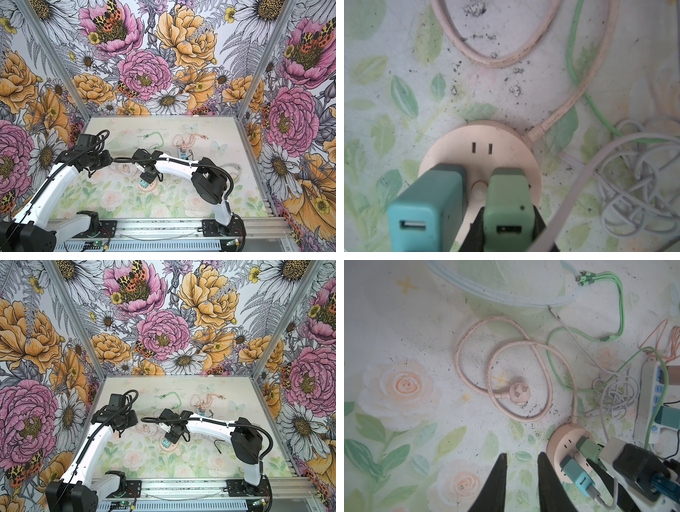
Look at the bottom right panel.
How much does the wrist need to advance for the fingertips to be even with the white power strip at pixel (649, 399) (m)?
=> In the gripper's forward direction, the gap from the tips to the white power strip at pixel (649, 399) measures 0.22 metres.
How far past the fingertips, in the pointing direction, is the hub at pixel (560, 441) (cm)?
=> Ignoring sideways offset, the hub at pixel (560, 441) is ahead of the fingertips along the approach axis by 13 centimetres.
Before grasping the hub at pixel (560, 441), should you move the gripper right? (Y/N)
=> Y.
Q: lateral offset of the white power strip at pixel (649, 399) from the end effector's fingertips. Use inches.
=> The TCP must translate sideways to align with the white power strip at pixel (649, 399), by 12 inches to the right.
